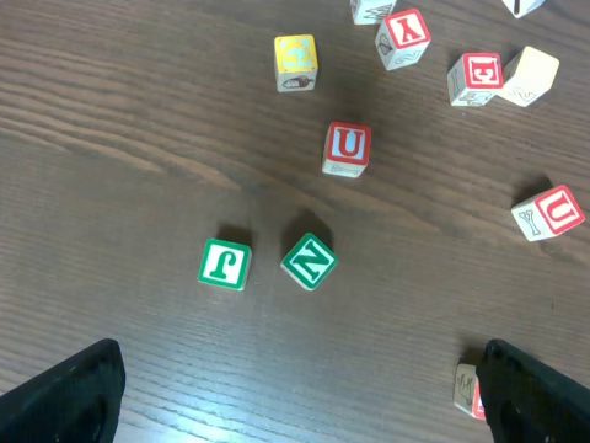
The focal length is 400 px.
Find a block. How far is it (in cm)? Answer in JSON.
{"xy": [547, 214], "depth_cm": 28.8}
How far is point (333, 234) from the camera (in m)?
0.307
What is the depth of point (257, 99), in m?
0.323
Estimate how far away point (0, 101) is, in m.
0.310
